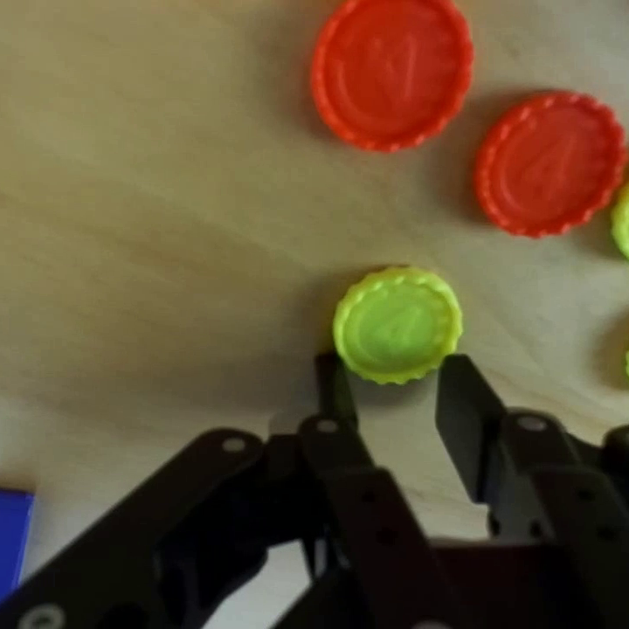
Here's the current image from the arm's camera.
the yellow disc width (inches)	1.3
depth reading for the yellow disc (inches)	6.3
